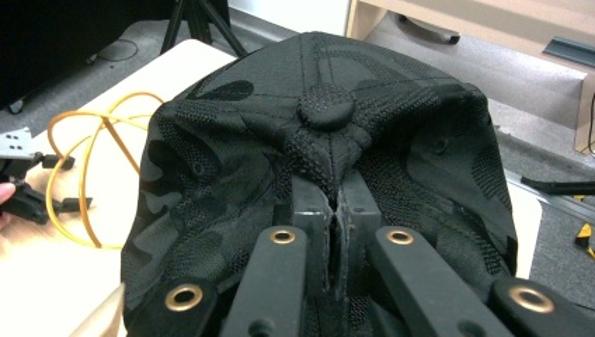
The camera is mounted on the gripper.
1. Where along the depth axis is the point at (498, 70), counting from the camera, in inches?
It's 65 in away.
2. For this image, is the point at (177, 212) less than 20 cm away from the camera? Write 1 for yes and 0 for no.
1
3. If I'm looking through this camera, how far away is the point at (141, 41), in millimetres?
Its depth is about 1764 mm.
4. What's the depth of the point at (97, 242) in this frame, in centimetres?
Its depth is about 44 cm.
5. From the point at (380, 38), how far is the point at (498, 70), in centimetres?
Just about 66 cm.
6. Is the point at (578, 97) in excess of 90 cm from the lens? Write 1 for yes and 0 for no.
1
